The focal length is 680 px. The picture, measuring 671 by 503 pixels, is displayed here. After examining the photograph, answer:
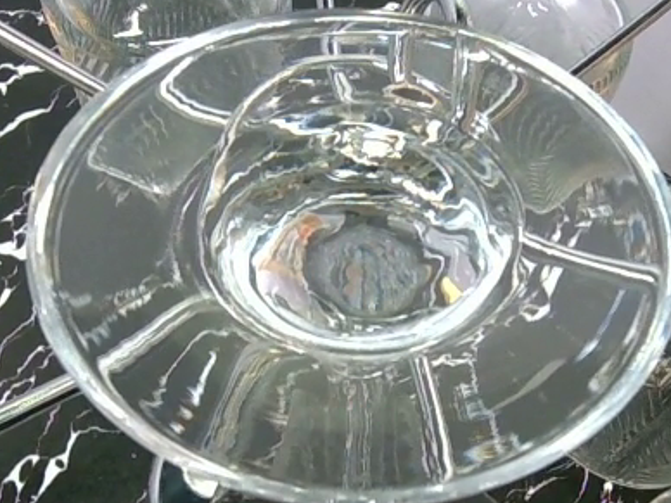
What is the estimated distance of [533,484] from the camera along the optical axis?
0.43 metres

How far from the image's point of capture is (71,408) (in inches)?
17.07

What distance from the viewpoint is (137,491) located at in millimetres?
409

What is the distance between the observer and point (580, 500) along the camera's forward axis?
0.43m

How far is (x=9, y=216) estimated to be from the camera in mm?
504
